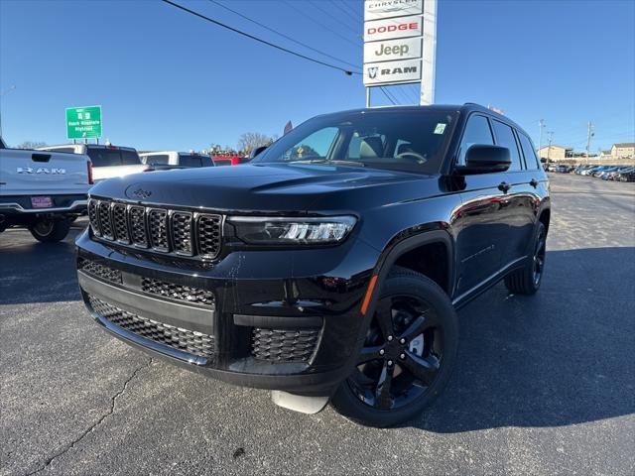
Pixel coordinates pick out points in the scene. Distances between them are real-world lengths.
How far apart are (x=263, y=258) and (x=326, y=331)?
40 cm

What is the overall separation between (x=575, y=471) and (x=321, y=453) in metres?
1.21

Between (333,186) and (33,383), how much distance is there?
2.33m

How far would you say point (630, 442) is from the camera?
7.30 feet

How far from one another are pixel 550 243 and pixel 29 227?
9446mm

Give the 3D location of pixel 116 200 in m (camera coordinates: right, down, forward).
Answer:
(-1.05, -0.20, 2.23)

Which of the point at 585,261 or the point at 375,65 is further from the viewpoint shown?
the point at 375,65

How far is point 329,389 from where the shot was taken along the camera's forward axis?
1.87 metres

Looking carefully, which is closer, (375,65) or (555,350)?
(555,350)

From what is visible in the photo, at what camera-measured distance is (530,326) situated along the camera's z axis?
151 inches

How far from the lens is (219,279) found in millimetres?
1765

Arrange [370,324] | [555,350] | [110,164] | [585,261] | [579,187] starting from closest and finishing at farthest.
[370,324]
[555,350]
[585,261]
[110,164]
[579,187]

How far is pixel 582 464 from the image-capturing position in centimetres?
206

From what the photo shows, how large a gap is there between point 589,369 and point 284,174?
2586 millimetres

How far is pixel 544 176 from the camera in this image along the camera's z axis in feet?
16.1

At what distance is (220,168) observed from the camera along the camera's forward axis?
8.76ft

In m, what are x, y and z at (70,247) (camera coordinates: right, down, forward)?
(-4.14, 0.16, 7.14)

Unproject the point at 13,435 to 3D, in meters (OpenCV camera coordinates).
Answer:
(-1.58, 1.03, 2.20)

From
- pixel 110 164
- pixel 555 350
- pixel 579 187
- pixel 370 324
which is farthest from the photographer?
pixel 579 187

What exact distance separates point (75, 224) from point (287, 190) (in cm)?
997

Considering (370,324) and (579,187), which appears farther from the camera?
(579,187)

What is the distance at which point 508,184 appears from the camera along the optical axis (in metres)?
3.56

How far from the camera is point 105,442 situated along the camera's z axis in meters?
2.15
